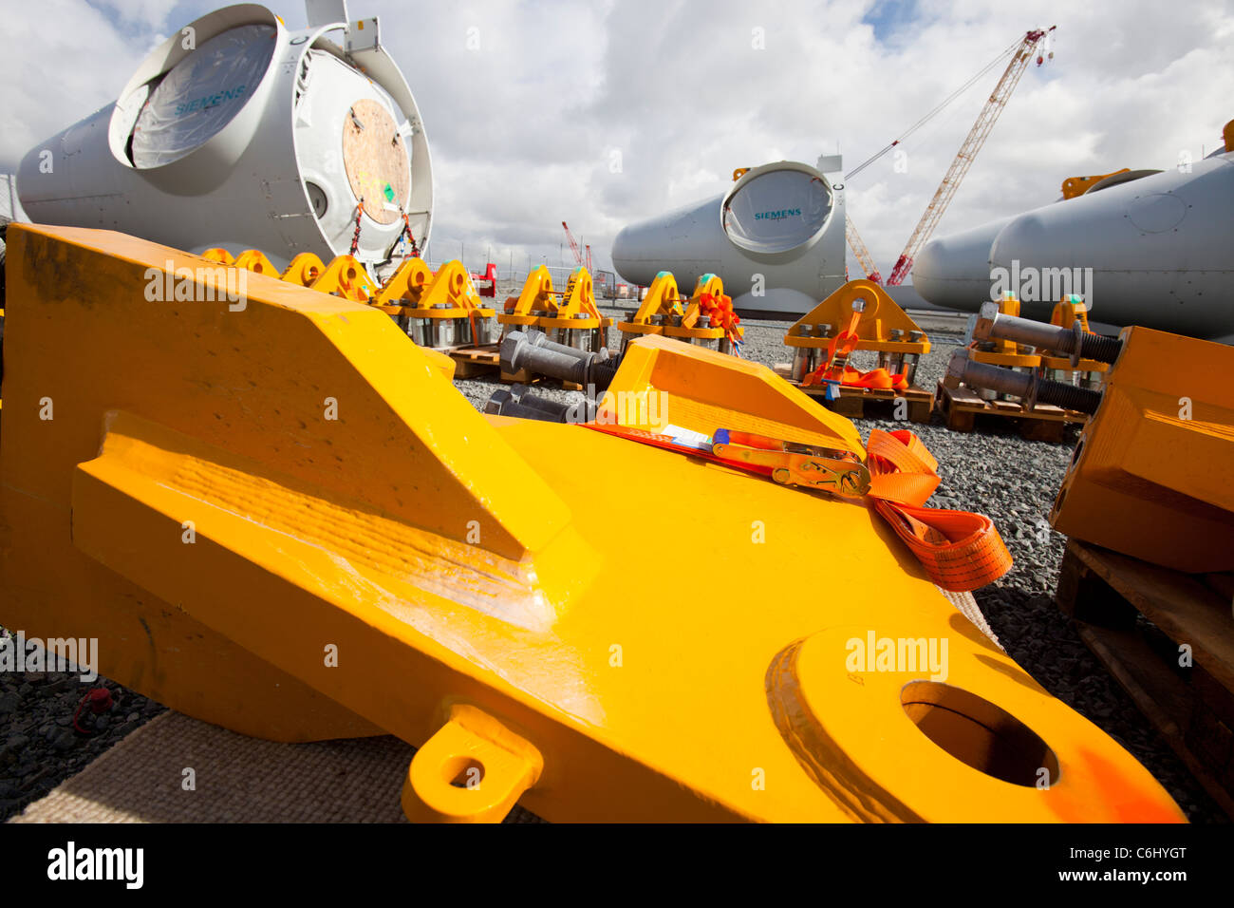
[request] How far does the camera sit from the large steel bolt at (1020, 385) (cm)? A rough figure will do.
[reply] Approx. 199 cm
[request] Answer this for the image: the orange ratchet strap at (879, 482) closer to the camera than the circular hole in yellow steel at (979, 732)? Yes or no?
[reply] No
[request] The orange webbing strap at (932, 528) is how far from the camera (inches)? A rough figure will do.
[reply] Approx. 40 in
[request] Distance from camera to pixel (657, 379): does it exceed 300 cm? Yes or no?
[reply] No
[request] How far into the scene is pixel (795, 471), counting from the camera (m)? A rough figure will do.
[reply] Approx. 1.04 m
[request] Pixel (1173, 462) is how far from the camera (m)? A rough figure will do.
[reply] Approx. 0.92 m
